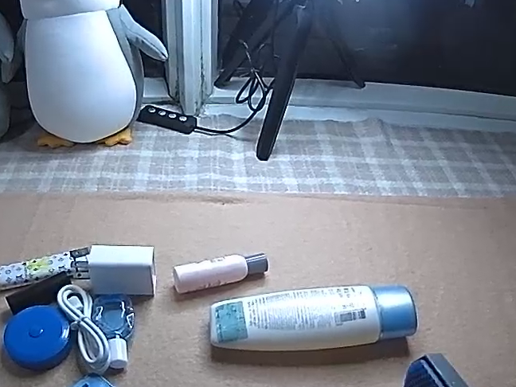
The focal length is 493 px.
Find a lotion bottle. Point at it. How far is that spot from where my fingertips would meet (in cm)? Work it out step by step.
Where the fingertips would meet: at (199, 348), depth ≈ 12.9 cm
Lotion bottle: at (313, 317), depth ≈ 31.9 cm
Forward = object depth − fingertip depth = 31.9 − 12.9 = 19.0 cm
Right of the fingertips ≈ 7.8 cm
Down from the fingertips ≈ 3.3 cm
Distance = √(forward² + right² + down²) = √(19.0² + 7.8² + 3.3²) = 20.8 cm
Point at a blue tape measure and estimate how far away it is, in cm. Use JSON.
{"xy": [34, 337], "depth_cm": 32.3}
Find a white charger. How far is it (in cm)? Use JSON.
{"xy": [122, 269], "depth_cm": 35.0}
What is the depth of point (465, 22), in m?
0.533
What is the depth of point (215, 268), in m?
0.366
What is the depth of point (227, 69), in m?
0.577
